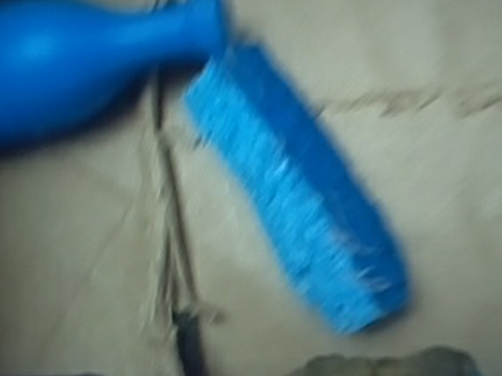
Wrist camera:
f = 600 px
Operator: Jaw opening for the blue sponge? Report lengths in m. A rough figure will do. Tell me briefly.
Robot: The breadth of the blue sponge is about 0.02 m.
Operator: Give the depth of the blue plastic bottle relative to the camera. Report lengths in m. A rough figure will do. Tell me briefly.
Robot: Seen from the camera, the blue plastic bottle lies at a depth of 0.14 m.
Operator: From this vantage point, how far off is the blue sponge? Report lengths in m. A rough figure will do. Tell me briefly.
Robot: From the viewpoint of this photo, the blue sponge is 0.13 m away.
